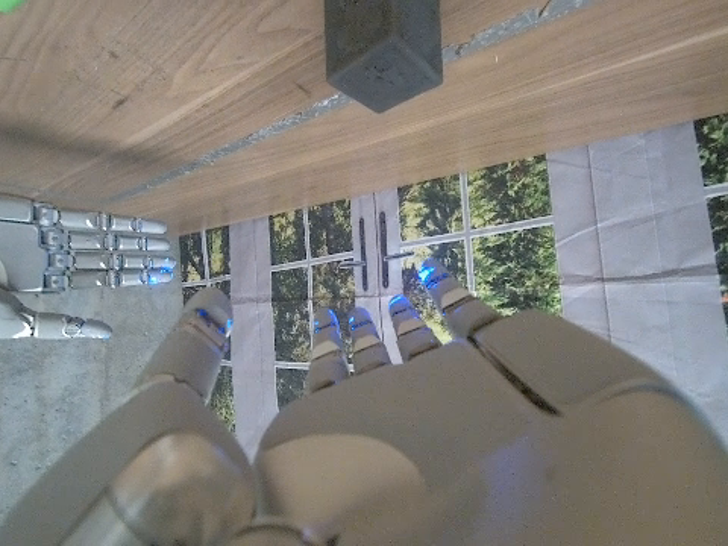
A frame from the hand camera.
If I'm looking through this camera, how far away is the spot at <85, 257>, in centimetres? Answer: 35.5cm
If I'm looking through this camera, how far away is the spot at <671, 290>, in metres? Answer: 0.386m
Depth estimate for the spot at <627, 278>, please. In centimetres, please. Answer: 40.8cm
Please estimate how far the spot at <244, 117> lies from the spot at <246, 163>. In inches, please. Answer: 4.8in
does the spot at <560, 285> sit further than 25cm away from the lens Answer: yep
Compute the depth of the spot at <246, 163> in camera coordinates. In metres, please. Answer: 0.472m
